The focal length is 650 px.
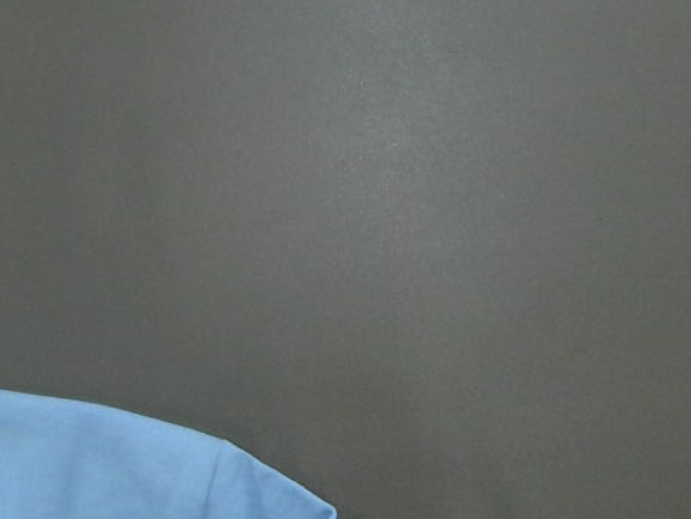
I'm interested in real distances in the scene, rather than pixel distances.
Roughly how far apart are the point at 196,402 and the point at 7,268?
0.093 m

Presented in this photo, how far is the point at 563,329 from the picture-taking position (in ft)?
0.841

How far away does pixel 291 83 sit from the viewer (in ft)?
0.922

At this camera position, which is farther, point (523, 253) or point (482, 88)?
point (482, 88)

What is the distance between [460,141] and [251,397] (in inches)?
5.34

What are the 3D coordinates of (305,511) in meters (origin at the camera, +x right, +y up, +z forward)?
(-0.014, -0.089, 0.231)

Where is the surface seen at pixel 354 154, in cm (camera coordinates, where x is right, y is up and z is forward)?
(0.4, 4.4, 27.3)

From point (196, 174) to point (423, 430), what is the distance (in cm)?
13.6

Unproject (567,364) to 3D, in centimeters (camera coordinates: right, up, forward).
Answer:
(8.4, -4.0, 25.2)

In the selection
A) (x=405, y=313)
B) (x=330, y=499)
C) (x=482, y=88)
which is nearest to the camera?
(x=330, y=499)

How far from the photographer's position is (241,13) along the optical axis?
11.41 inches

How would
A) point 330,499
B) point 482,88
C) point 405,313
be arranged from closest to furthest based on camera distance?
point 330,499 → point 405,313 → point 482,88

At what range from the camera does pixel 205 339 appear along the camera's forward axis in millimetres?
247

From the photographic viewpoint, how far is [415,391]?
0.809ft

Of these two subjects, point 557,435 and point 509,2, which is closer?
point 557,435

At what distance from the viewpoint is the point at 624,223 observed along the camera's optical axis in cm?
27.1

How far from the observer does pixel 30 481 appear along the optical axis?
0.751ft

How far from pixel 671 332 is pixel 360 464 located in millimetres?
131

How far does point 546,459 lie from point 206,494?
0.124 meters

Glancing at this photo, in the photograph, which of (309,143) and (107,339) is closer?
(107,339)

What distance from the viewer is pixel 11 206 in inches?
10.16

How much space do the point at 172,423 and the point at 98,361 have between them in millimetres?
37

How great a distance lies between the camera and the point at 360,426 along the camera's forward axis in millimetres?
242
